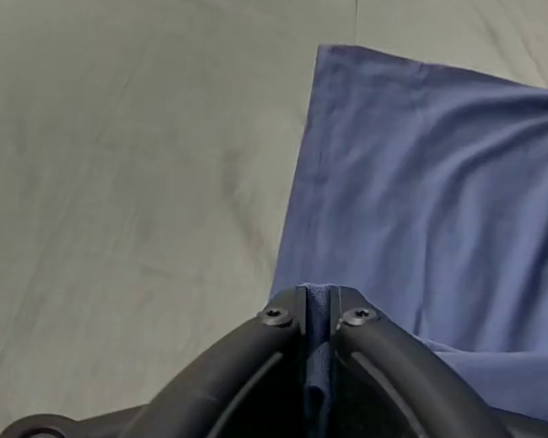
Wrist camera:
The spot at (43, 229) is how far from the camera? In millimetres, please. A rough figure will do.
244

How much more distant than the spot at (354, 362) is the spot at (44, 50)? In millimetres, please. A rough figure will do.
266

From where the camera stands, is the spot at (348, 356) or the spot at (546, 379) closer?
spot at (348, 356)

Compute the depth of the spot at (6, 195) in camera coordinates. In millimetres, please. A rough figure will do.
257

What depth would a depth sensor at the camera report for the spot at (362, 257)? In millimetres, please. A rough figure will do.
235

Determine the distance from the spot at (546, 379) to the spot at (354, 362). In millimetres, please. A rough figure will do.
103

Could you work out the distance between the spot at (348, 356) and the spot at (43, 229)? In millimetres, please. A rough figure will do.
238

